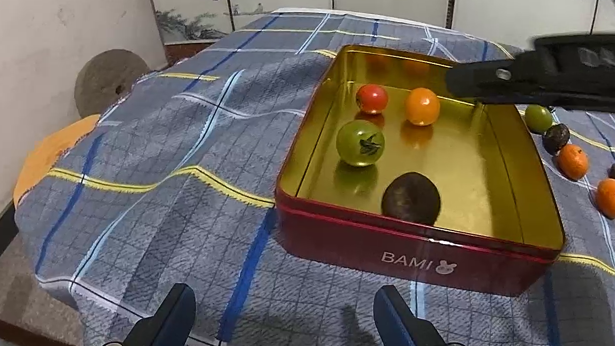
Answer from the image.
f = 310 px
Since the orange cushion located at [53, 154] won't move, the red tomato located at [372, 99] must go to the left in the image to meet it.
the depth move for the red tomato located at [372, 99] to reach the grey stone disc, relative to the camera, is farther
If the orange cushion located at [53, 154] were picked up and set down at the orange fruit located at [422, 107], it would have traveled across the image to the right.
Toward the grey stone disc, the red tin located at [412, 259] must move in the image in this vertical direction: up.
